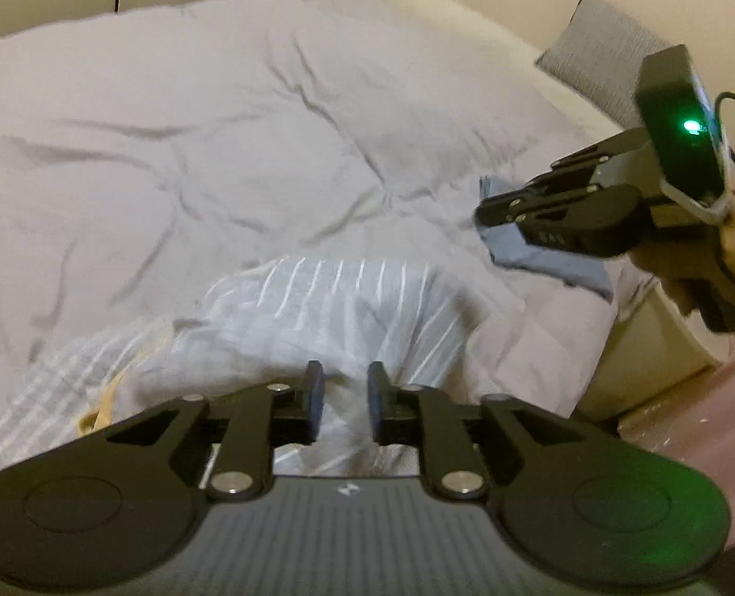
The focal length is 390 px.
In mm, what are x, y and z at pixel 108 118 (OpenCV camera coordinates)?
(-376, -259, 439)

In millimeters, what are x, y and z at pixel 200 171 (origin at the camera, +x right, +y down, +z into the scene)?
(-211, -159, 450)

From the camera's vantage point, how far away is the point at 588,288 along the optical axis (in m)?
0.558

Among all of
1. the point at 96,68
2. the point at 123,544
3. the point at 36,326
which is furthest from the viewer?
the point at 96,68

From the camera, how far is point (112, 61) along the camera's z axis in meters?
0.533

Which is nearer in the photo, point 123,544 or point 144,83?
point 123,544

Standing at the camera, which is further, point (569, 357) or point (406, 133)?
point (406, 133)

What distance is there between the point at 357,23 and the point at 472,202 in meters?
0.637

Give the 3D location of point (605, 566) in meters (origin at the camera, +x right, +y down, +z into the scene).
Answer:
(0.034, 0.038, 0.038)

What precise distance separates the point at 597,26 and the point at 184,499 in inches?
56.68

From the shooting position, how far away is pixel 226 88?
0.587m

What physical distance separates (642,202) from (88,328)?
0.414 meters

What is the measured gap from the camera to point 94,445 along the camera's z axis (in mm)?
61

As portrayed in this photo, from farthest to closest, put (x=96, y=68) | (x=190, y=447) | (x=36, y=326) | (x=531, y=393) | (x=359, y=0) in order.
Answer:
(x=359, y=0), (x=96, y=68), (x=531, y=393), (x=36, y=326), (x=190, y=447)

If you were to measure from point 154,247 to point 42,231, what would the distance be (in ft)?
0.458

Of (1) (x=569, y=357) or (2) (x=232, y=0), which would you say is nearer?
(1) (x=569, y=357)

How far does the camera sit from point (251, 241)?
16.20 inches

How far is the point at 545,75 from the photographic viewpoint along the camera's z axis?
1017mm

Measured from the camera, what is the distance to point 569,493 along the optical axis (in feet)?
0.180

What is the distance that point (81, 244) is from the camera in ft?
1.075

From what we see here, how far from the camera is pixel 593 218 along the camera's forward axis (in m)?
0.178

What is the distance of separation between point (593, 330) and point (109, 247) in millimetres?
631

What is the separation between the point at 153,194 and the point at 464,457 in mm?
451
